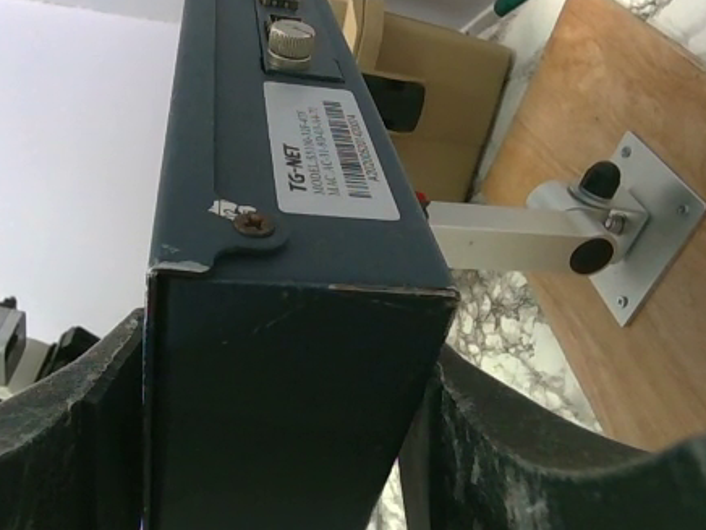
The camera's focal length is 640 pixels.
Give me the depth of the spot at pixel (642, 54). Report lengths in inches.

It's about 18.1 inches away.

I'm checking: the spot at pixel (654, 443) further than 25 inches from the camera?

no

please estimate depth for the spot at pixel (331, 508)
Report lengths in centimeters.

It's 12.0 centimeters away.

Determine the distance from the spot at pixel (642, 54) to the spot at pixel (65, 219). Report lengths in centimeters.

78.3 centimeters or so.

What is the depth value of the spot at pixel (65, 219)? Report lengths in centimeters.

It's roughly 91.1 centimeters from the lens.

